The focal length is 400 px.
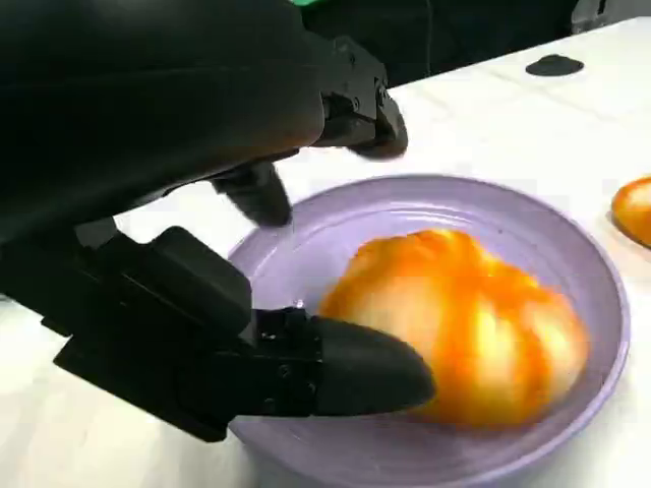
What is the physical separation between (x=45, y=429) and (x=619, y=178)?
0.380 meters

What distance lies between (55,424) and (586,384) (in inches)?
9.84

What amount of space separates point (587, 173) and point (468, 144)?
9.7 centimetres

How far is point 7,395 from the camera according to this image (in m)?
0.230

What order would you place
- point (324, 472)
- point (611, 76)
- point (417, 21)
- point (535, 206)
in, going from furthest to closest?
point (417, 21)
point (611, 76)
point (535, 206)
point (324, 472)

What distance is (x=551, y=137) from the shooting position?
13.00 inches

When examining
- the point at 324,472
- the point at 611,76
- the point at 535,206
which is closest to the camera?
the point at 324,472

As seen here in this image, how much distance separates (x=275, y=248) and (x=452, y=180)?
0.125m

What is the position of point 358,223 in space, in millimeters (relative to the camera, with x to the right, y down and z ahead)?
(19, -16, 279)

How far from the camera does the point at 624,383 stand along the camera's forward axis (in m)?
0.166

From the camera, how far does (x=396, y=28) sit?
61.6 centimetres

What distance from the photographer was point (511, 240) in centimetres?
23.0

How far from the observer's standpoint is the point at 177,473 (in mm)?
174

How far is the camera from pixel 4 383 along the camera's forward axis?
0.781 ft

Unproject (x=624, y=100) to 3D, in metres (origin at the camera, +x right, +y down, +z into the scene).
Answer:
(0.263, -0.131, 0.355)

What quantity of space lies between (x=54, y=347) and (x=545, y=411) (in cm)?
27.8

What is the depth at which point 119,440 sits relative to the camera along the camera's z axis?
192 mm

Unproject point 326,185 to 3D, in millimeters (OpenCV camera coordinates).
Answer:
(-4, -52, 344)

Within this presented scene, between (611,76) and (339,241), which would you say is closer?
(339,241)

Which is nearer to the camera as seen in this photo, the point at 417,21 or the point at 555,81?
the point at 555,81

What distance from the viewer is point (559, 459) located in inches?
5.89

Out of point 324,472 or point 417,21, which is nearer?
point 324,472
